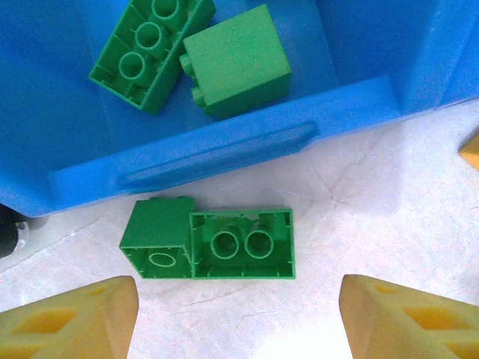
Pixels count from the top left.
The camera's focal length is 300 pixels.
1. Suppose the green lego at pixel column 235, row 60 is to be moved into the green brick at pixel column 155, row 243's column of the photo. Is the needed shift toward the right?
(a) yes
(b) no
b
2. Which direction would be a mistaken instruction for sliding from the green brick at pixel column 155, row 243 over to the green lego at pixel column 235, row 60 in this image, right or left?
(a) left
(b) right
a
